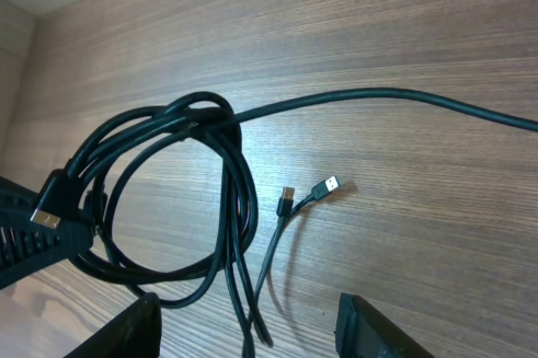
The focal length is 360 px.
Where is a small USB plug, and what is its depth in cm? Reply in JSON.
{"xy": [329, 185], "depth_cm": 37.4}
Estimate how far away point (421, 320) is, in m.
0.309
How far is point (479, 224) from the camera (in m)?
0.299
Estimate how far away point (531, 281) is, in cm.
27.3
